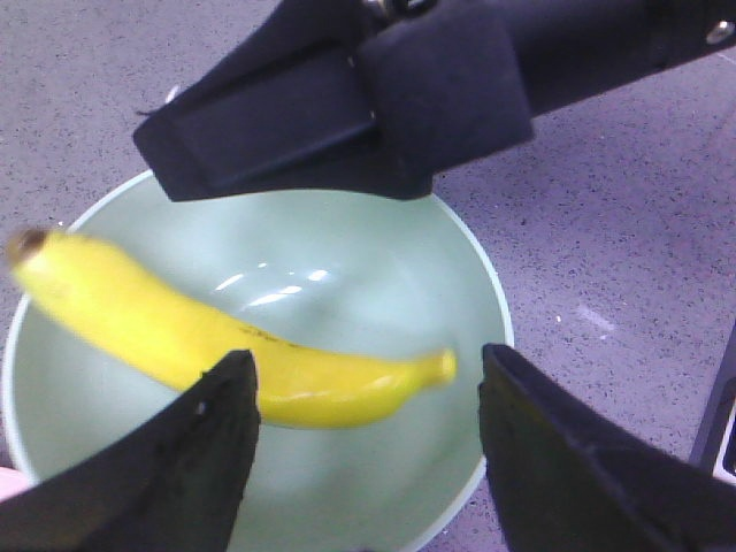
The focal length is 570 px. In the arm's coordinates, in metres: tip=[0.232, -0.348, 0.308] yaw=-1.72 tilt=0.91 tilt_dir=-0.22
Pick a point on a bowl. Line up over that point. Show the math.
Bowl: pixel (346, 254)
Where the gripper would land: (318, 513)
Gap right in the picture ≈ 0.007 m
Gap up in the picture ≈ 0.133 m
Picture right, in the arm's axes = (cos(yaw), sin(yaw)) = (cos(-1.72), sin(-1.72)) = (-0.149, -0.989)
Picture up, in the arm's axes = (-sin(yaw), cos(yaw)) = (0.989, -0.149)
Move = gap right * picture right + gap up * picture up = 0.007 * (-0.149, -0.989) + 0.133 * (0.989, -0.149) = (0.130, -0.027) m
Goal = tip + move = (0.232, -0.348) + (0.130, -0.027) = (0.362, -0.375) m
Length of the move = sqrt(0.130^2 + (-0.027)^2) = 0.133 m
Lined up to begin with (within 0.02 m)? 0.133 >= 0.02, so no
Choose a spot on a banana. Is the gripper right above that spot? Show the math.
Banana: pixel (174, 328)
Where the gripper would land: (318, 513)
Gap right in the picture ≈ -0.065 m
Gap up in the picture ≈ 0.062 m
Picture right, in the arm's axes = (cos(yaw), sin(yaw)) = (cos(-1.72), sin(-1.72)) = (-0.149, -0.989)
Picture up, in the arm's axes = (-sin(yaw), cos(yaw)) = (0.989, -0.149)
Move = gap right * picture right + gap up * picture up = -0.065 * (-0.149, -0.989) + 0.062 * (0.989, -0.149) = (0.071, 0.055) m
Goal = tip + move = (0.232, -0.348) + (0.071, 0.055) = (0.303, -0.293) m
Length of the move = sqrt(0.071^2 + 0.055^2) = 0.090 m
Lined up (within 0.02 m)? 0.090 >= 0.02, so no
